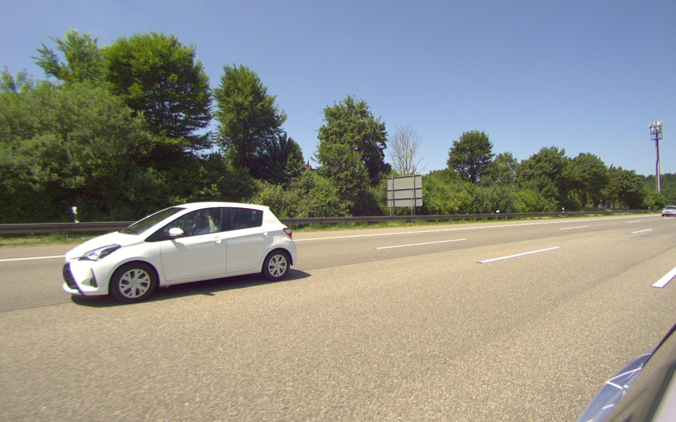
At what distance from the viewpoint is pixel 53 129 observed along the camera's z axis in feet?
60.4

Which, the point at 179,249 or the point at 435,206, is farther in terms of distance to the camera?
the point at 435,206

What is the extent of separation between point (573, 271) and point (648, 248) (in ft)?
24.5

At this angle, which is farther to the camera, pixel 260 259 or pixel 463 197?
pixel 463 197

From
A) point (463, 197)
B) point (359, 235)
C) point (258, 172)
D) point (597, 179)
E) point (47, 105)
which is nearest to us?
point (359, 235)

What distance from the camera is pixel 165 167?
21993mm

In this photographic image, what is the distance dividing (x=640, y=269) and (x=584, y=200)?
7841 centimetres

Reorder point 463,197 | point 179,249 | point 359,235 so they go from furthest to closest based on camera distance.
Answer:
point 463,197
point 359,235
point 179,249

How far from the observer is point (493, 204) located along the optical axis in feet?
142

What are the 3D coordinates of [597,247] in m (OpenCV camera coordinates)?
(9.23, 1.26, 12.99)

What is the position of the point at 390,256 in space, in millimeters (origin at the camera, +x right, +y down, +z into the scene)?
(1500, 1247, 10394)

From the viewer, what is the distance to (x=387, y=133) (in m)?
37.0

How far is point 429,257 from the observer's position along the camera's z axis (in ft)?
33.6

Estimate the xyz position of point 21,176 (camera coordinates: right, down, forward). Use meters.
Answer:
(-14.53, -1.51, 16.10)

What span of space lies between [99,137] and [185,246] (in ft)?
60.8

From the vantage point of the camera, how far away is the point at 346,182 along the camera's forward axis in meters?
30.3

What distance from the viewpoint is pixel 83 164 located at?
17.8 metres

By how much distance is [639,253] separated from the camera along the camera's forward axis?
11.7 m

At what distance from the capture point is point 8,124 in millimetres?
17549

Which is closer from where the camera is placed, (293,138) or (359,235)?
(359,235)

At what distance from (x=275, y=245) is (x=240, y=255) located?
0.73 metres

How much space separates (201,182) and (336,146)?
11.8 meters

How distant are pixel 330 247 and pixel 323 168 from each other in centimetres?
1838
